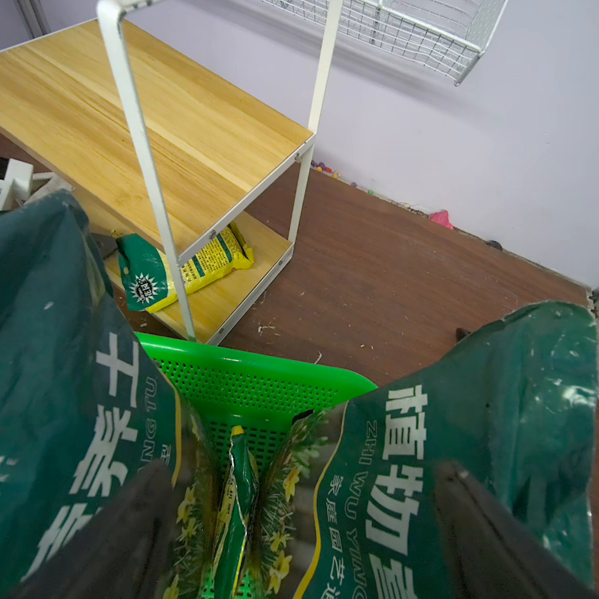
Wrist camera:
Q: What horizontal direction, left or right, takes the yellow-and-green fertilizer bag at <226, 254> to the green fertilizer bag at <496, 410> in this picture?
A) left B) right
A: B)
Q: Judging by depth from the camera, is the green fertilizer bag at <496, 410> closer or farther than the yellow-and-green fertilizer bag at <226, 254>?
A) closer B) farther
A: A)
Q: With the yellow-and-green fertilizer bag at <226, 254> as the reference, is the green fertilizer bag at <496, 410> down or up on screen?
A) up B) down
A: B)
